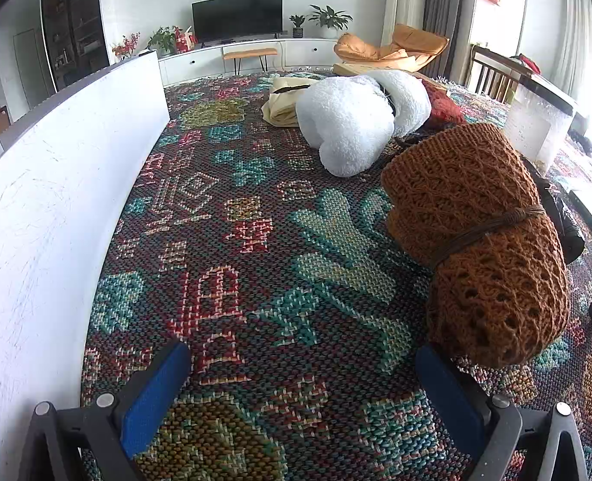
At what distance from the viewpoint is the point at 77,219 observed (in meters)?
0.112

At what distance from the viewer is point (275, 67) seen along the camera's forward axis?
87.73 inches

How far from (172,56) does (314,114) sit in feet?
9.125

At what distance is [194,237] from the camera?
5.99 inches

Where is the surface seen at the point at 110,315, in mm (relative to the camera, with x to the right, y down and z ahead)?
(-103, 38, 116)

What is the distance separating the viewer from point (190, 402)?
91 mm

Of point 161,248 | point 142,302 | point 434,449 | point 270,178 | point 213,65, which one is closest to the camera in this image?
point 434,449

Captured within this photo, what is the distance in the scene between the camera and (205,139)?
23.8 centimetres

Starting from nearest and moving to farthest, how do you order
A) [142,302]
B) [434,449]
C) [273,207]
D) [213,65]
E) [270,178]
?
1. [434,449]
2. [142,302]
3. [273,207]
4. [270,178]
5. [213,65]

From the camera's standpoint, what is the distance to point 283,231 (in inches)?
6.11

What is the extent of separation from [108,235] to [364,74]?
9.26 inches

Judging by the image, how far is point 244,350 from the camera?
0.108m

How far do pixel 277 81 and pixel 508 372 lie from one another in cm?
35.1

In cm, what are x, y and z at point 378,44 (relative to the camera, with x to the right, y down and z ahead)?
(65.9, -165.1, 169.1)

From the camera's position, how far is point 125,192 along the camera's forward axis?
177 mm

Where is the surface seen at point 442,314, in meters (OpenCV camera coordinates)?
(0.057, 0.028, 0.090)

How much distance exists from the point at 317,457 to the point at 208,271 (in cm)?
10.5

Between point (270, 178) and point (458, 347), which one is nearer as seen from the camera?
point (458, 347)

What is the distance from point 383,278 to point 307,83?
246 millimetres

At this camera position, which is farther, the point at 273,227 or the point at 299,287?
the point at 273,227

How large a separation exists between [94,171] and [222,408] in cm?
15.7

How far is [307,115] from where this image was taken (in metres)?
0.160
